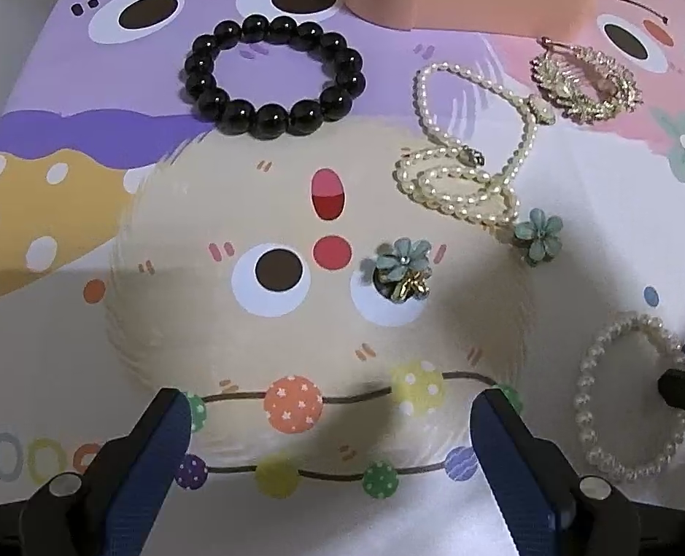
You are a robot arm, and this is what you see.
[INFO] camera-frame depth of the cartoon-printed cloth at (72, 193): 178 mm
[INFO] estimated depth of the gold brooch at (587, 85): 232 mm
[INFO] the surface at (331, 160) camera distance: 192 mm
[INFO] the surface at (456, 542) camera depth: 137 mm
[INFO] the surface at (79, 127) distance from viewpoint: 193 mm
